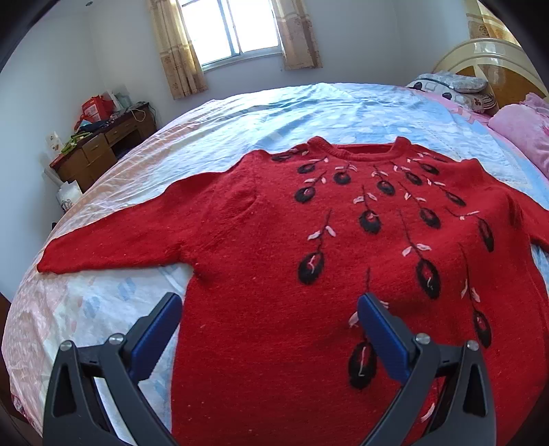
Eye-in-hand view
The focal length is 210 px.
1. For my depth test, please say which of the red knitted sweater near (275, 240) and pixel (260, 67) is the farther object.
pixel (260, 67)
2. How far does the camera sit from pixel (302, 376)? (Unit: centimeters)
9.7
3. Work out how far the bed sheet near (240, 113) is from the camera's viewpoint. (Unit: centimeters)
58.9
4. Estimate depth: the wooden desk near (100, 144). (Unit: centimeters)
117.9
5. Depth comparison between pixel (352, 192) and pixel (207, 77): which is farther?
pixel (207, 77)
